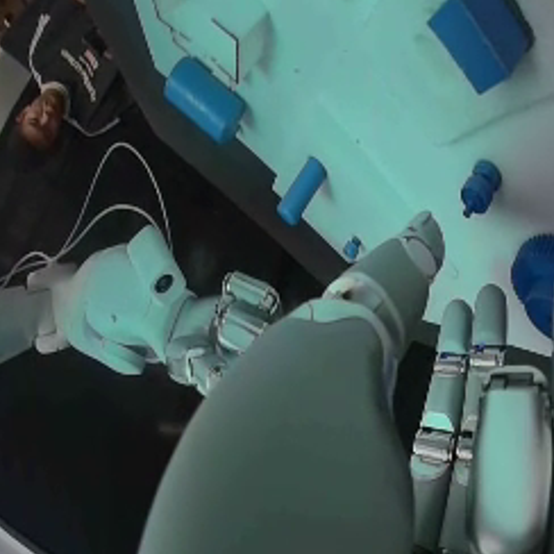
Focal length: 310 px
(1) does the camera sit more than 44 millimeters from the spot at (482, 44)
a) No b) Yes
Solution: b
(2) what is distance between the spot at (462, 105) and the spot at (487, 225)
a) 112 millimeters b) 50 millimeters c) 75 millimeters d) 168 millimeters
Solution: c
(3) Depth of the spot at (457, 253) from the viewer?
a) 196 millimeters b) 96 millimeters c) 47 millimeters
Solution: a
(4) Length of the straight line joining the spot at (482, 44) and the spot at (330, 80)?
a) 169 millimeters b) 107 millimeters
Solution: b
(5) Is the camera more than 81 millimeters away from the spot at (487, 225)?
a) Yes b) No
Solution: a
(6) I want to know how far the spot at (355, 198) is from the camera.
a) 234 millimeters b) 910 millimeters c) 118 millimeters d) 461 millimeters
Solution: a
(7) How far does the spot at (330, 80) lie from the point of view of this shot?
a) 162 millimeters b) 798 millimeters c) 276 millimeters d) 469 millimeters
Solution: a
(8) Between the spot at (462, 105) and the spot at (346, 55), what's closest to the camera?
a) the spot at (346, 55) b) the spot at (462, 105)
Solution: b
